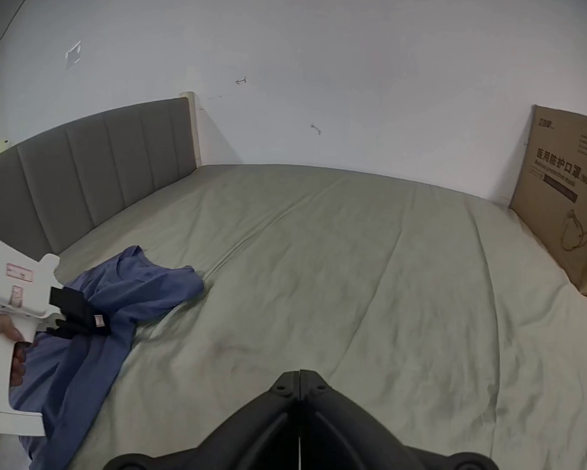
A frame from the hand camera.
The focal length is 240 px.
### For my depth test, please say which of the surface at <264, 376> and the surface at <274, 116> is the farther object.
the surface at <274, 116>

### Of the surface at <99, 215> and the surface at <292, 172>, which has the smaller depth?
the surface at <99, 215>

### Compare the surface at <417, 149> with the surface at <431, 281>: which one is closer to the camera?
the surface at <431, 281>

